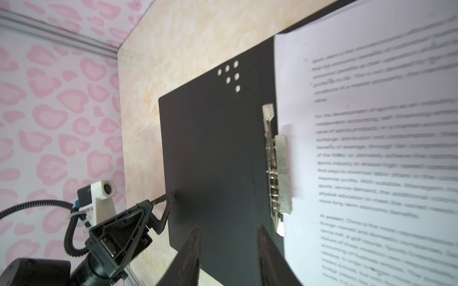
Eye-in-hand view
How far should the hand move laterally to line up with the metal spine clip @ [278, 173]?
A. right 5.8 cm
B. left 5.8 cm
A.
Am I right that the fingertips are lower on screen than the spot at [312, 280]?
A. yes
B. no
B.
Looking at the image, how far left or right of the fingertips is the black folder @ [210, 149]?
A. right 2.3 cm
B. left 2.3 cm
B.
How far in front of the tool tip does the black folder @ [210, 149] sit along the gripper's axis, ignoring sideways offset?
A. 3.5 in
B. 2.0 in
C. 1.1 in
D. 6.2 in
D.
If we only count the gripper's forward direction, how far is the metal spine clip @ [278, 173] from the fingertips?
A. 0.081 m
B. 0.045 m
A.
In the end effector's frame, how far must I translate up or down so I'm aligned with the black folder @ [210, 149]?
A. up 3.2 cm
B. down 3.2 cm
B.
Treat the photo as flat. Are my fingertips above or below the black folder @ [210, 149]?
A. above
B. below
B.
